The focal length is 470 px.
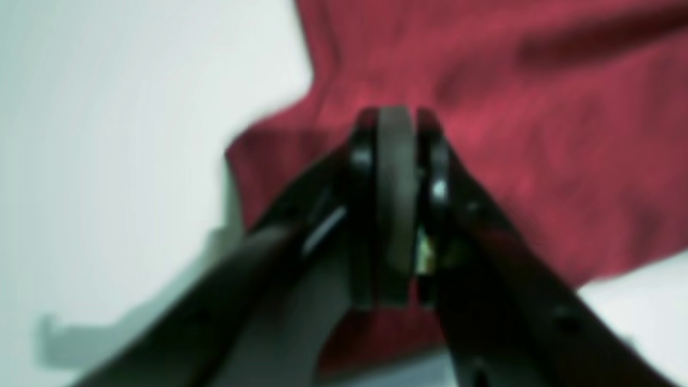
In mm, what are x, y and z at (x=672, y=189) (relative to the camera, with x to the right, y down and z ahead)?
(96, -1, 126)

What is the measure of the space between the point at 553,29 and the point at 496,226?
3.77 inches

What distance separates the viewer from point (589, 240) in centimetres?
12.7

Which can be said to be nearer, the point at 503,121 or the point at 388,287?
the point at 388,287

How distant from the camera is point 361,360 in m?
0.13

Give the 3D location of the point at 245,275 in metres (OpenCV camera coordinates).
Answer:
(-0.014, 0.012, 0.072)

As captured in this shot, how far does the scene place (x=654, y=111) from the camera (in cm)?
13.5

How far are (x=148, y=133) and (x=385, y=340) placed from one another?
104mm

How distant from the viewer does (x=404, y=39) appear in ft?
0.52

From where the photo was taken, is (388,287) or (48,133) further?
(48,133)

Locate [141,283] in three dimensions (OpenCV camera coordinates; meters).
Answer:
(-0.061, 0.027, 0.150)

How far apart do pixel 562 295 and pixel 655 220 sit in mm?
84

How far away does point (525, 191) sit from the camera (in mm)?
134

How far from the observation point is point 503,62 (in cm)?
14.7

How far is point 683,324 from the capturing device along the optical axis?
0.12 metres

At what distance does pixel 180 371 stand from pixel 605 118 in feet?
0.44

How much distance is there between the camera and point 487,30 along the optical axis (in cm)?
15.0

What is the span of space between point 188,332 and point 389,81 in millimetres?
111

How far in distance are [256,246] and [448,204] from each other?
37 millimetres

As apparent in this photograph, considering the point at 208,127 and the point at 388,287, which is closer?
the point at 388,287

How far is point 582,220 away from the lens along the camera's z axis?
0.424ft
